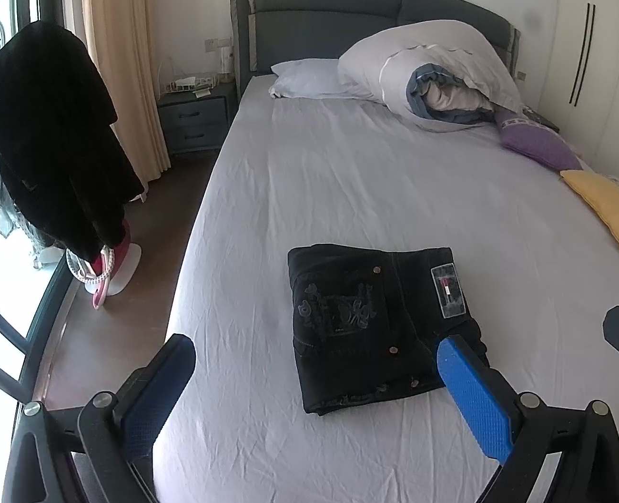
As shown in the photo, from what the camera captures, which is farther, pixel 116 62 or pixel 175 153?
pixel 175 153

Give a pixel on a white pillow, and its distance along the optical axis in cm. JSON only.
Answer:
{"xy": [306, 79], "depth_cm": 126.6}

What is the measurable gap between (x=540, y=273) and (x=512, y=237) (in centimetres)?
10.8

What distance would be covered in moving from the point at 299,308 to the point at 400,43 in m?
1.108

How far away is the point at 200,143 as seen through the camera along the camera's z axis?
167.5 centimetres

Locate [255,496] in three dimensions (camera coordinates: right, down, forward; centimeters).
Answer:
(-5.7, 24.8, 22.0)

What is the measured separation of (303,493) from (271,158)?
68.0 cm

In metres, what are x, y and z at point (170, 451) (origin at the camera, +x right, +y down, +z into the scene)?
(-0.156, 0.219, 0.245)

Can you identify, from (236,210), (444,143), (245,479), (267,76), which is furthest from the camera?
(267,76)

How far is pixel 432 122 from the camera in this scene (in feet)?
2.999

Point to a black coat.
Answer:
[49,137]

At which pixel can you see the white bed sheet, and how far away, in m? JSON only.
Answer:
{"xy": [325, 194], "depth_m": 0.594}

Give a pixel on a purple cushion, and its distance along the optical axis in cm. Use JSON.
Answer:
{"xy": [540, 141], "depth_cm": 84.2}

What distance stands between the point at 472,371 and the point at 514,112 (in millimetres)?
1472

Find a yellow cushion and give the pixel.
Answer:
(616, 210)

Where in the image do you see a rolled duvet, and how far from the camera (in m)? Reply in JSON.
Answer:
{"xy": [440, 75], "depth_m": 0.831}

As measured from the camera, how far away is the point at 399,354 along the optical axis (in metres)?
0.324

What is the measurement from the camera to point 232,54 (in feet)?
5.370

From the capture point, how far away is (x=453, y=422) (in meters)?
0.267

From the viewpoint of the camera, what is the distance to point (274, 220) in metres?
0.528

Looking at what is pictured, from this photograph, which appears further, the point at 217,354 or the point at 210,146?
the point at 210,146

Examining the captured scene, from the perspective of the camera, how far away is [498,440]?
5.8 centimetres

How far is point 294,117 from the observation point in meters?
0.939
